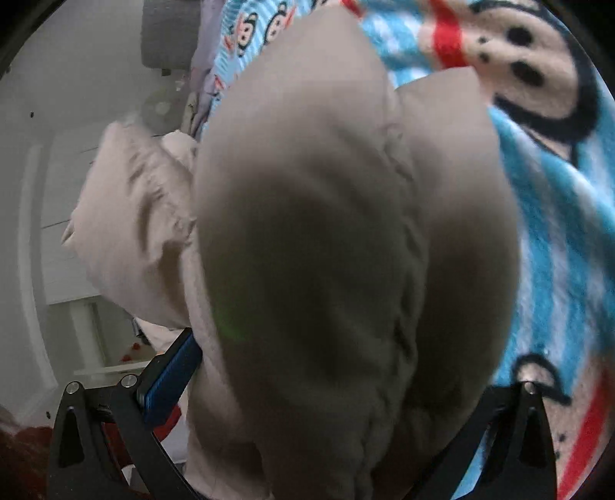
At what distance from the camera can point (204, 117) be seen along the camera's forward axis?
639 mm

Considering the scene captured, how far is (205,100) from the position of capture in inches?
22.70

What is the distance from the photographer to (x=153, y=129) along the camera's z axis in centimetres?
168.0

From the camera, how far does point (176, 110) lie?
164.8 centimetres
